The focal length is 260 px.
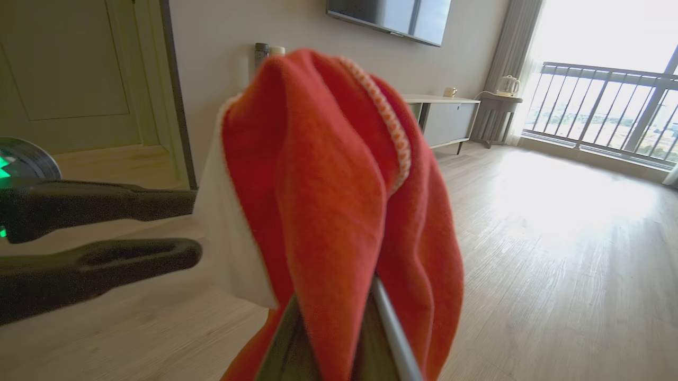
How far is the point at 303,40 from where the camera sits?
4.873ft

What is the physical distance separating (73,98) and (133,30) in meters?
0.512

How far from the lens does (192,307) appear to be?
723 mm

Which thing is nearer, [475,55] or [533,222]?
[533,222]

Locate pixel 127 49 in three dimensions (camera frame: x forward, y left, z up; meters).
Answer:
(1.438, 1.198, 0.797)

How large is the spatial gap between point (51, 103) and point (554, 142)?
14.087 feet

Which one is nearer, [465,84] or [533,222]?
[533,222]

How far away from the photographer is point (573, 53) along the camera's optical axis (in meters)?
2.802

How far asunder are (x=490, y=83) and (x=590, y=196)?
1791 millimetres

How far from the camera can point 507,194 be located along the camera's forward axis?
1666mm

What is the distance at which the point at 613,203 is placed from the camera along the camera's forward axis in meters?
1.695

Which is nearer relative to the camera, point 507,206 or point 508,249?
point 508,249

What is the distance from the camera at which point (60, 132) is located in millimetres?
1435

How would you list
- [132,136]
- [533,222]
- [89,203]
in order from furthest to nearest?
[132,136] → [533,222] → [89,203]

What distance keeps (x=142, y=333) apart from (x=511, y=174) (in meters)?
2.418

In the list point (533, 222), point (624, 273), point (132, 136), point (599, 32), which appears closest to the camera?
point (624, 273)

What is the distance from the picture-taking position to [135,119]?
1650 mm

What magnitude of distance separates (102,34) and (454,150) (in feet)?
9.249

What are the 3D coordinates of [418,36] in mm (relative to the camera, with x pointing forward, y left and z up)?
(1931, -601, 1142)

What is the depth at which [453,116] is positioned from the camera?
202.4 cm

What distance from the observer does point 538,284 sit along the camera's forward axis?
0.921m

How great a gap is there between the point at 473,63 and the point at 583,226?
6.752 feet

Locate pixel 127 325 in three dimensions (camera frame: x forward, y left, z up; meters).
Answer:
(0.655, 0.543, -0.353)
